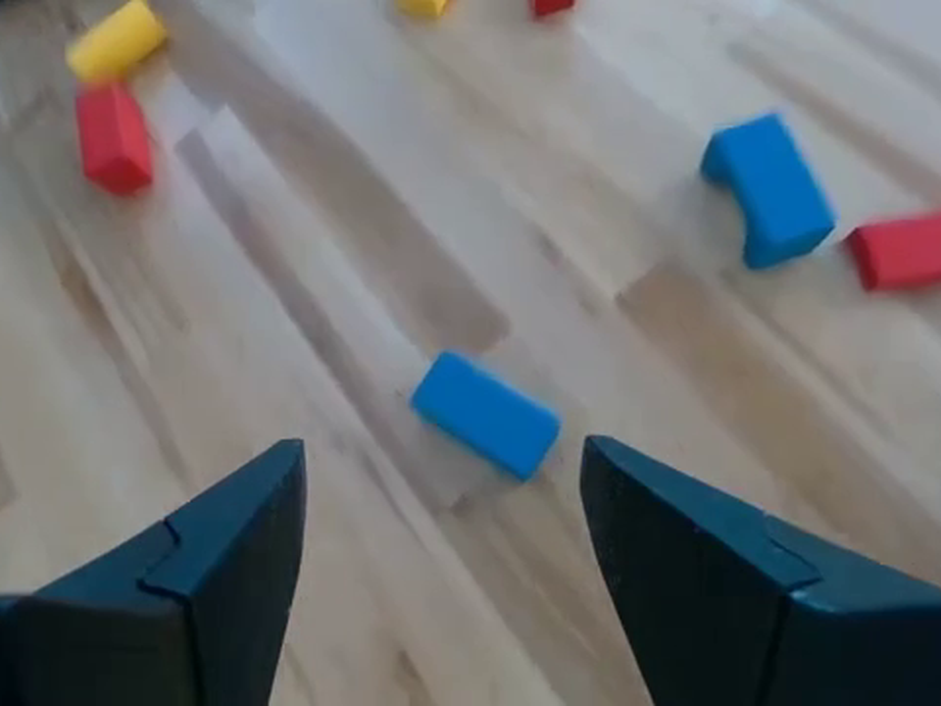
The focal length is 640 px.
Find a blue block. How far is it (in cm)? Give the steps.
Location: (487, 414)
Opposite edges: (424, 377), (547, 454)
Apparent span = √((547 − 424)² + (454 − 377)²) = 145 px
Real span ≈ 6.3 cm
Depth = focal length × real span / apparent span = 640 × 6.3 / 145 = 27.8 cm
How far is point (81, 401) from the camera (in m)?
0.360
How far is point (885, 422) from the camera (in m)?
0.268
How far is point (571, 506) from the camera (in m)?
0.287
